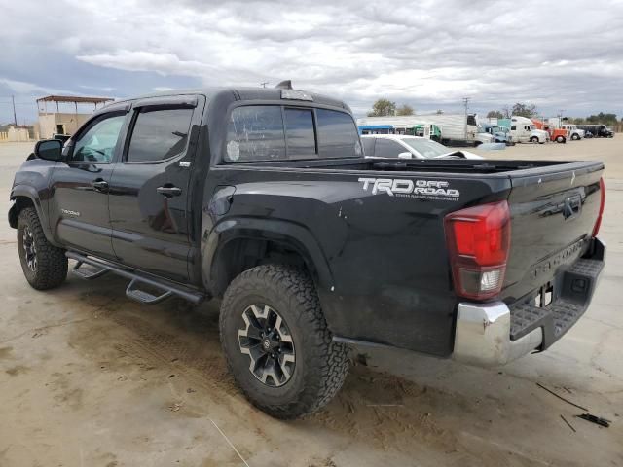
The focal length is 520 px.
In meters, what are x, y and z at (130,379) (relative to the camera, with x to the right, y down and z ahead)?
(-1.23, 1.00, 3.52)

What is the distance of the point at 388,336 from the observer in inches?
99.0

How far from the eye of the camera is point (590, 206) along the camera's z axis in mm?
3148

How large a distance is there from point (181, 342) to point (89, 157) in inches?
72.3

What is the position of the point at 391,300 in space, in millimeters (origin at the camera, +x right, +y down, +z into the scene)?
(379, 315, 2443)

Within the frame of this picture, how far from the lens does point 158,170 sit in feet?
11.8

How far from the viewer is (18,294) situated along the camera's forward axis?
5348 mm

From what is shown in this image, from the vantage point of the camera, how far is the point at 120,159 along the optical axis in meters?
4.03

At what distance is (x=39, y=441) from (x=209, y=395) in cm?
97

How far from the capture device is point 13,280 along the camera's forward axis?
5.82 m

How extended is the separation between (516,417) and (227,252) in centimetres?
200

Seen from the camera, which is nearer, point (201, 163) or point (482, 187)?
point (482, 187)

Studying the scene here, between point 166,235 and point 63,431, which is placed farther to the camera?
point 166,235

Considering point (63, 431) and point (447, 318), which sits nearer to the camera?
point (447, 318)

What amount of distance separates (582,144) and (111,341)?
58.0 metres

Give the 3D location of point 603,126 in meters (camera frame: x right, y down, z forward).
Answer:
(42.17, -15.42, 74.81)

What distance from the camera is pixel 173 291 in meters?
3.66

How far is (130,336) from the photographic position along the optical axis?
168 inches

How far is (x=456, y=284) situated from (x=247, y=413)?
1.57m

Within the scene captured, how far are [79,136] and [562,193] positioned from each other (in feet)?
13.1

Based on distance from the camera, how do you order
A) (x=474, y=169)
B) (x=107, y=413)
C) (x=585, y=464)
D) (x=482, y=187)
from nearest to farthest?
1. (x=482, y=187)
2. (x=585, y=464)
3. (x=107, y=413)
4. (x=474, y=169)

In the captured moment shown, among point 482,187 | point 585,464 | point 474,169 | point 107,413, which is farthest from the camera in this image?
point 474,169

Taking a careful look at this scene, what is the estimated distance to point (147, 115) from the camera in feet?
12.9
